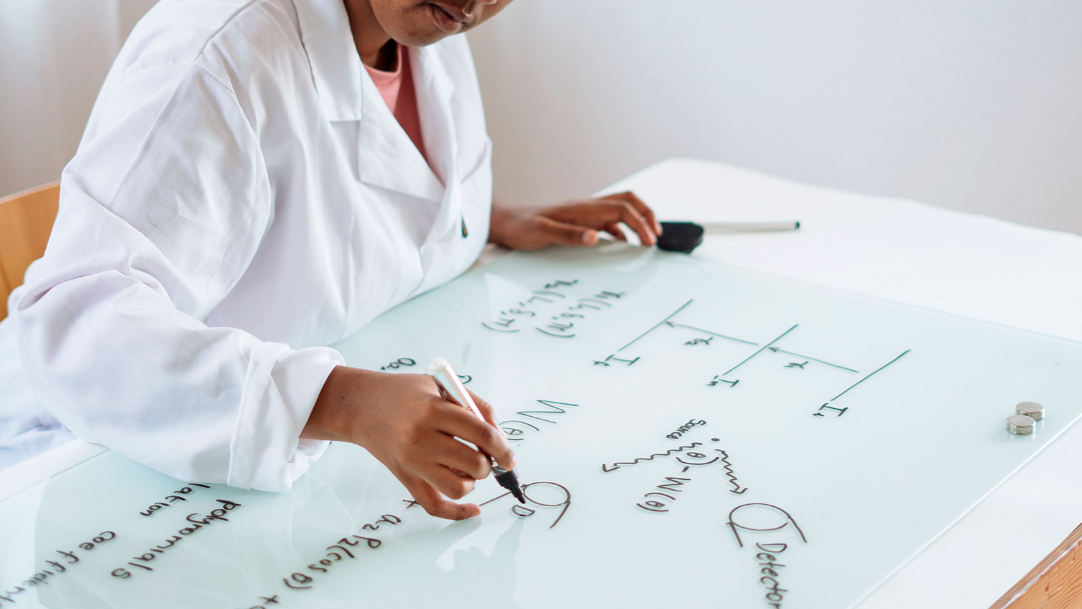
real length of the black dry-erase marker @ (468,403)? Roughly is fine. Use a full sentence. -> Based on the photo, the length of the black dry-erase marker @ (468,403) is estimated at 125 millimeters.
